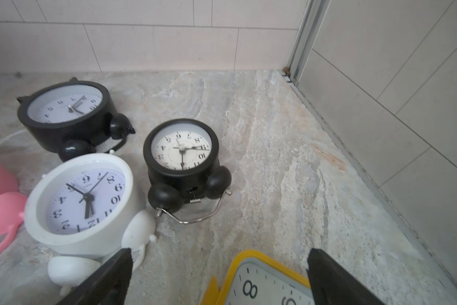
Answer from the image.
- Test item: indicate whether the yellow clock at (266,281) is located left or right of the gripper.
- right
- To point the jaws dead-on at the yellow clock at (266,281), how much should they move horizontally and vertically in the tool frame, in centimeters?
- right by 3.8 centimeters and down by 7.6 centimeters
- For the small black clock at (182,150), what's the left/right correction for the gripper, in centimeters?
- left by 4.5 centimeters
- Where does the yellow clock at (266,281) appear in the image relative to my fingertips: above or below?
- below
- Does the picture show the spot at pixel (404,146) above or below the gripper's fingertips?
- above
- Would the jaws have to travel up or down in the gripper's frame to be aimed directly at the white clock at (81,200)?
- down
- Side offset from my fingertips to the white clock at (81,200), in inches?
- left by 5.0 inches
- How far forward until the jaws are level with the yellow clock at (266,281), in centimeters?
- 3.0 centimeters
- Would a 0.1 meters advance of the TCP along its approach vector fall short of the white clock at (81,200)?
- no
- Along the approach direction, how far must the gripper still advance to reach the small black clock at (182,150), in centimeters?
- 11.8 centimeters
